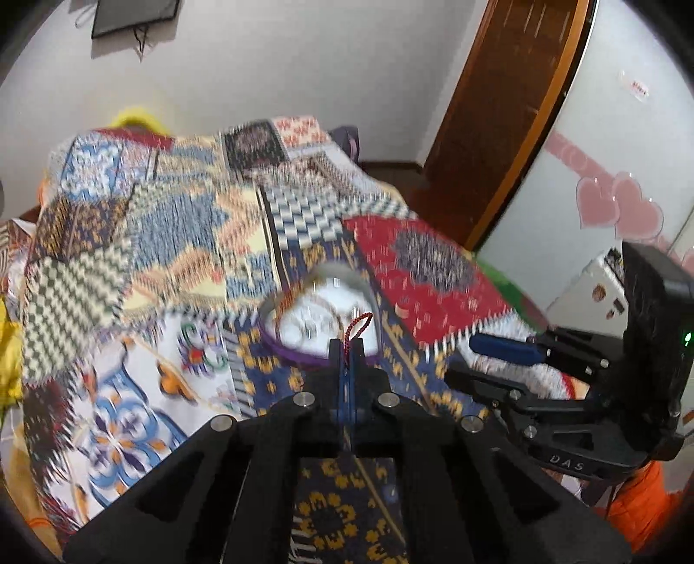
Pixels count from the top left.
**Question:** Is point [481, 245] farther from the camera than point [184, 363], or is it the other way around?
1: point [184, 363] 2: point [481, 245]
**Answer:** 2: point [481, 245]

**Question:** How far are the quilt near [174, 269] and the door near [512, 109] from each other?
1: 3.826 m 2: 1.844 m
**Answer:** 2: 1.844 m

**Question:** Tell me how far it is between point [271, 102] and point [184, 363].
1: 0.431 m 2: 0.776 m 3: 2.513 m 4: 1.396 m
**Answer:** 4: 1.396 m

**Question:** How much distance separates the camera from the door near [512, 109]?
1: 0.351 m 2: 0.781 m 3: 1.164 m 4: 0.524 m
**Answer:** 3: 1.164 m

